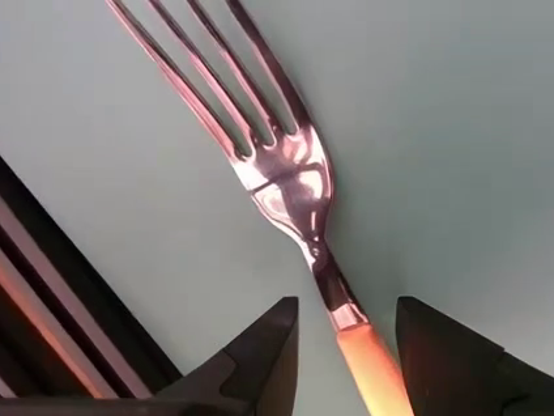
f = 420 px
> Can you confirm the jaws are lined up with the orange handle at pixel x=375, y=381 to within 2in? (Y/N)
Y
